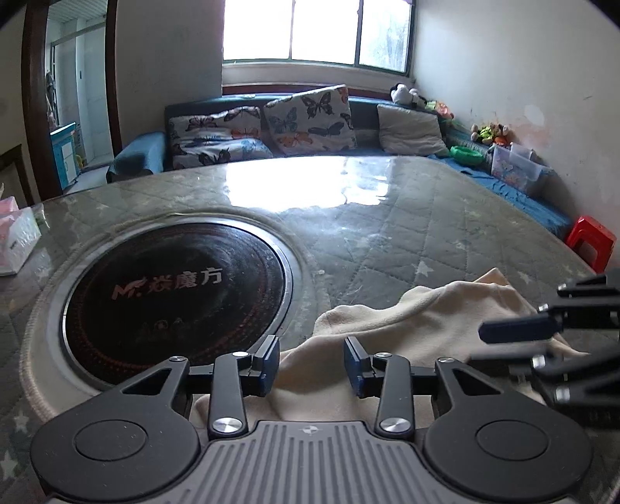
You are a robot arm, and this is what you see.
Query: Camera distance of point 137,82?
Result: Approx. 1.366 m.
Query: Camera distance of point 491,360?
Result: Approx. 0.155 m.
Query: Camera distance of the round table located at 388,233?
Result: Approx. 0.330 m.
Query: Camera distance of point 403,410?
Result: Approx. 0.069 m.
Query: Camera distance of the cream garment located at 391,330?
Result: Approx. 0.186 m.
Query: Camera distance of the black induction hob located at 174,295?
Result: Approx. 0.235 m.
